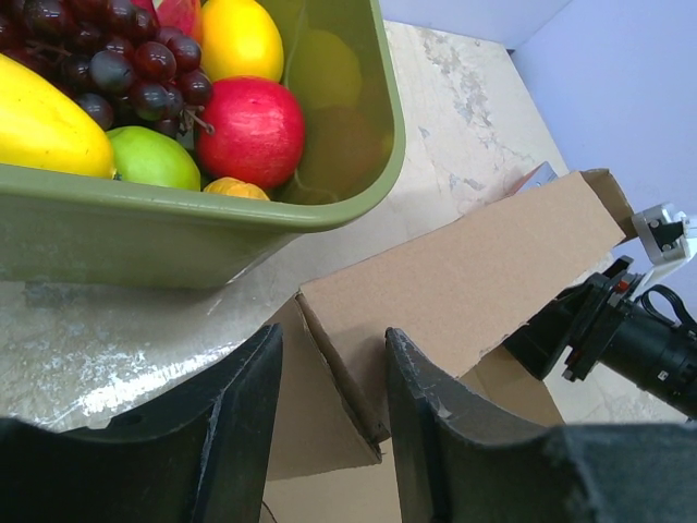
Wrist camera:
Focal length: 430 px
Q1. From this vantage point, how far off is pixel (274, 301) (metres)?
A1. 0.339m

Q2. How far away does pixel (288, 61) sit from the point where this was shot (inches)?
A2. 13.4in

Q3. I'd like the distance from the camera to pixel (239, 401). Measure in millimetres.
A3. 87mm

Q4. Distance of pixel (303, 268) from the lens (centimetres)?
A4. 36.5cm

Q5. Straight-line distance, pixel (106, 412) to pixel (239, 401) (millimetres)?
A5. 216mm

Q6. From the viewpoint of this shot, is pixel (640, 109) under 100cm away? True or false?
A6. True

